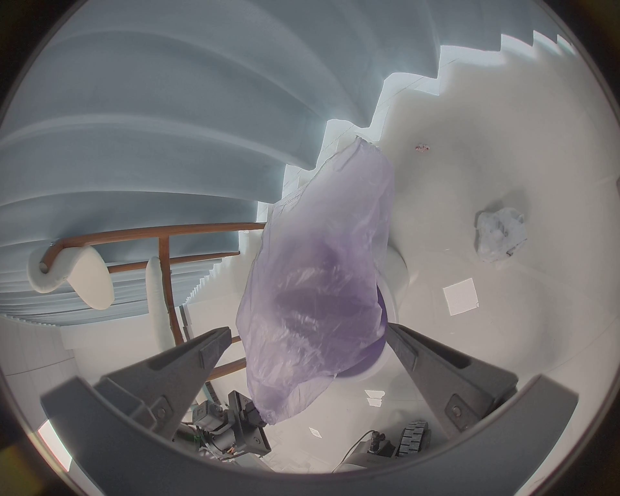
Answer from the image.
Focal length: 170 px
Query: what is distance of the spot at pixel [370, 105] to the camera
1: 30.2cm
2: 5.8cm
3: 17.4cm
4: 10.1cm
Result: 1: 30.2cm
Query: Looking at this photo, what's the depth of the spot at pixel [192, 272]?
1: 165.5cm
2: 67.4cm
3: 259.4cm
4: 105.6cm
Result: 4: 105.6cm
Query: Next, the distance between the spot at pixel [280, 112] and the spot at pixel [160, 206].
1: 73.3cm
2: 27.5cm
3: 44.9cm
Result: 3: 44.9cm
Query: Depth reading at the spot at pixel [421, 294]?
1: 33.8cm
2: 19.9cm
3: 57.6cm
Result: 1: 33.8cm
